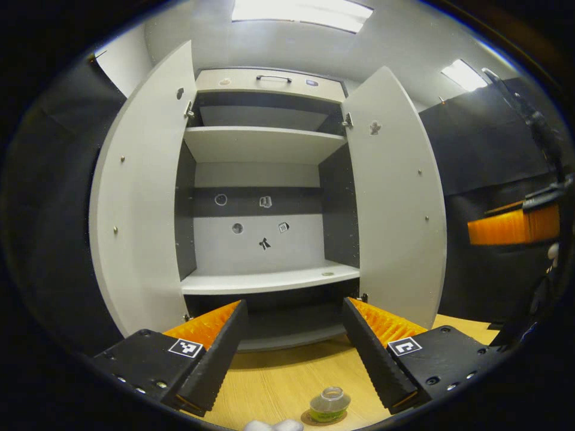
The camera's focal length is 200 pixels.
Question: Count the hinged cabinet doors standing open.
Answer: Two doors

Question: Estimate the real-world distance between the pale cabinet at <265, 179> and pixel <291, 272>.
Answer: About 15.0 in

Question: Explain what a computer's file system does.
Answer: A file system organizes how data is stored, named and retrieved on a storage device.

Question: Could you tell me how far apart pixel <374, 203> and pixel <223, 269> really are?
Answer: About 20.9 in

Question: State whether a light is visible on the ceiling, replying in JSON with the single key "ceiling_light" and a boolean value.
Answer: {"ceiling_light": true}

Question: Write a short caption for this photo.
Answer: Gripper facing an open, empty-looking cabinet

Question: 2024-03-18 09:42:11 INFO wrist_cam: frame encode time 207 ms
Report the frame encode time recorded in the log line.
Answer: The frame encode time was 207 ms.

